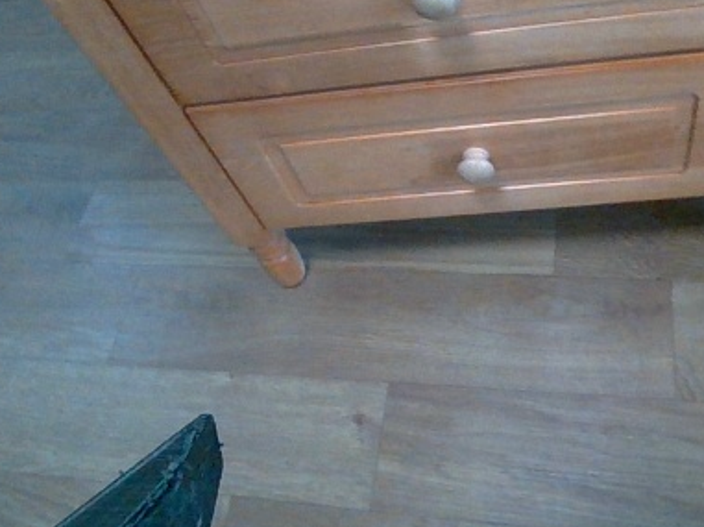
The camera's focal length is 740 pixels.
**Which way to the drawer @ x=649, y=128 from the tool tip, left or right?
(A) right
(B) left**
(A) right

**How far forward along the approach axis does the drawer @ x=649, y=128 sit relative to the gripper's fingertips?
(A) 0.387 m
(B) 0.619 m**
(A) 0.387 m

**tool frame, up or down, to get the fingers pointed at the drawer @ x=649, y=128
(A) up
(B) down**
(B) down

